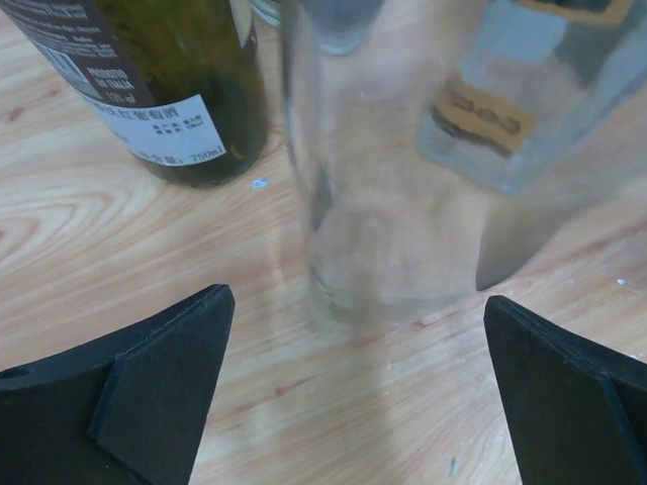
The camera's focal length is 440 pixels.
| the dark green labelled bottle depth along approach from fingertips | 0.046 metres |
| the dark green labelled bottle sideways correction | 0.063 metres to the left |
